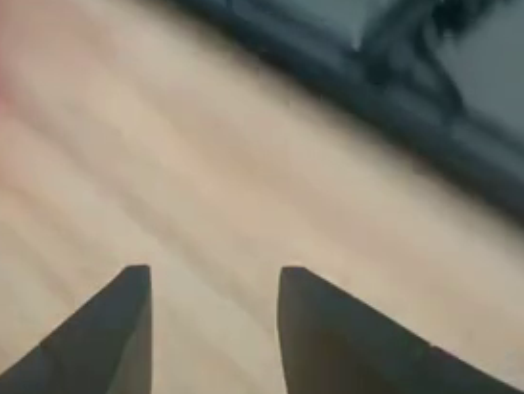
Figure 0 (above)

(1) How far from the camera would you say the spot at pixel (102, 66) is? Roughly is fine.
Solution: Looks like 368 mm.
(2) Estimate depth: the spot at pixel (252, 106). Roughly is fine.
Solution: Approximately 368 mm.
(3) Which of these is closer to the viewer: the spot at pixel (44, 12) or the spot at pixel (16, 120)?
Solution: The spot at pixel (16, 120) is the nearer one.
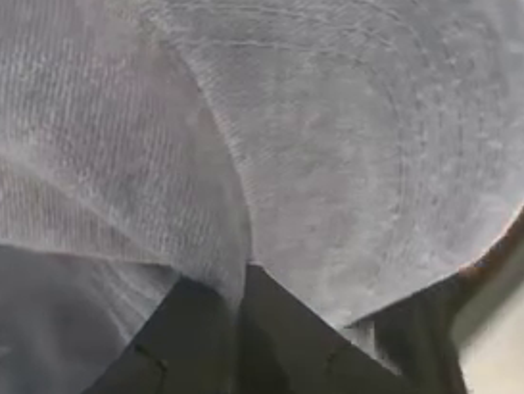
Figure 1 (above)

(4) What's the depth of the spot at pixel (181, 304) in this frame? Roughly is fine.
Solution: I'd estimate 86 mm.
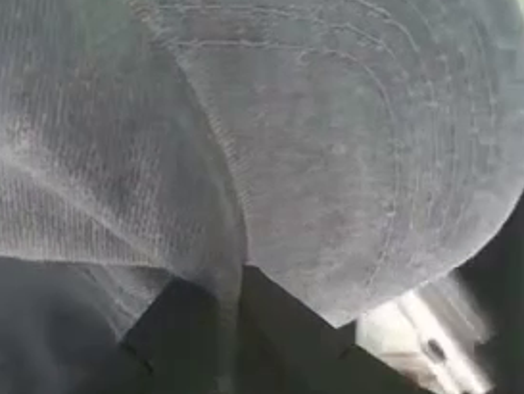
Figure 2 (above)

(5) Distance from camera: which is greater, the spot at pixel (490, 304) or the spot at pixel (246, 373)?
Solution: The spot at pixel (490, 304) lies farther out.
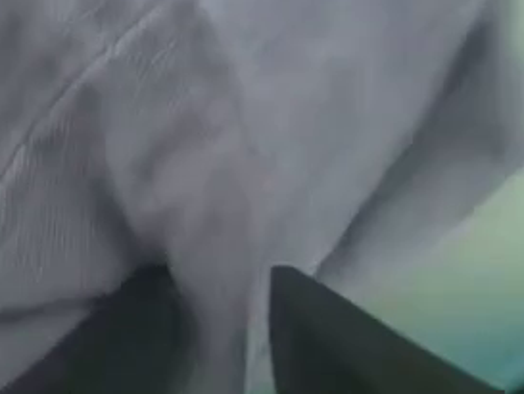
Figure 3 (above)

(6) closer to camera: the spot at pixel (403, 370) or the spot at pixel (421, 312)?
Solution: The spot at pixel (403, 370) is closest.
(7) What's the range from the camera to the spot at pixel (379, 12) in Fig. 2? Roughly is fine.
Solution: 116 mm.
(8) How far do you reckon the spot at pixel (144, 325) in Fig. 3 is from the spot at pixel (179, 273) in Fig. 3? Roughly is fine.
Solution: Approximately 30 mm.
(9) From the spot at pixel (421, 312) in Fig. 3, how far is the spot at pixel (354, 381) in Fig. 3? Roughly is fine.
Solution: It's about 82 mm.
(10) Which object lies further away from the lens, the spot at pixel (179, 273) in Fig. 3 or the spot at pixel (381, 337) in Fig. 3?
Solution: I think the spot at pixel (179, 273) in Fig. 3.
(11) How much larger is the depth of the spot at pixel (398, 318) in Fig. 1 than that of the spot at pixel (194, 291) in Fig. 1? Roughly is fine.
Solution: Around 247 mm, I think.
